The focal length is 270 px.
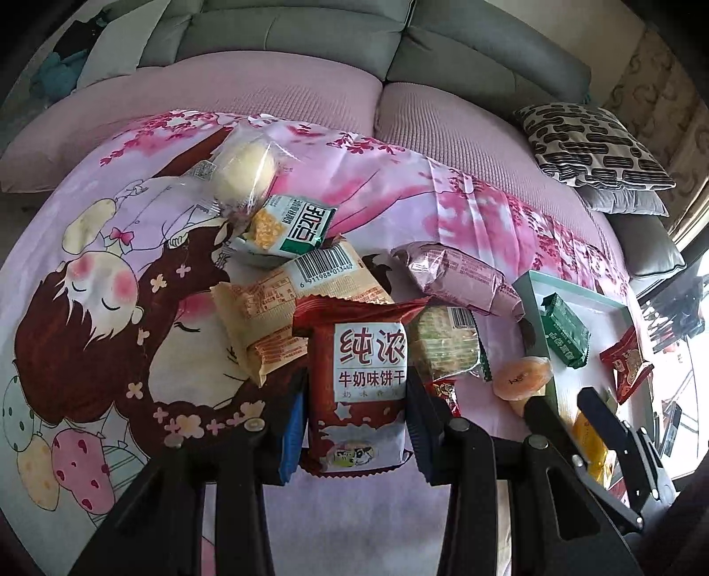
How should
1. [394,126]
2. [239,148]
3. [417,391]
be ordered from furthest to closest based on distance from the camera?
[394,126] → [239,148] → [417,391]

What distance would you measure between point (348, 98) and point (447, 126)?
20.1 cm

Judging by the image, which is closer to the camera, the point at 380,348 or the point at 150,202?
the point at 380,348

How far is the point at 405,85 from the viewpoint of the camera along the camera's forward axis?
0.610m

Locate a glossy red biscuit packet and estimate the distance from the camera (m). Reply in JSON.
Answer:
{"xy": [358, 386], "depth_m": 0.102}

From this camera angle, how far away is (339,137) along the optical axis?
288 mm

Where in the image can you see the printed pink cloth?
[111, 310]

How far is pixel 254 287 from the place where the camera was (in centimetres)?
14.4

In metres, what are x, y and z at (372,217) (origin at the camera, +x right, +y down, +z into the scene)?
(0.017, -0.079, 0.235)

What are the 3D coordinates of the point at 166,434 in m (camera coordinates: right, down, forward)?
(-0.109, 0.076, 0.118)

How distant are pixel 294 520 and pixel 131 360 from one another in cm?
14.0

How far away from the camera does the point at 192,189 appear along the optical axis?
0.191 meters

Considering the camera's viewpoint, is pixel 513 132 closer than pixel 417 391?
No

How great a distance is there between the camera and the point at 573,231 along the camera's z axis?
1.250ft

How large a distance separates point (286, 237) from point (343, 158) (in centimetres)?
15.7

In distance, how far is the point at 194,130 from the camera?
245 mm

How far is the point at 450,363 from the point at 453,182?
9.93 inches

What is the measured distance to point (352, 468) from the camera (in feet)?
0.324

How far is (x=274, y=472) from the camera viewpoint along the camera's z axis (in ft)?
0.208
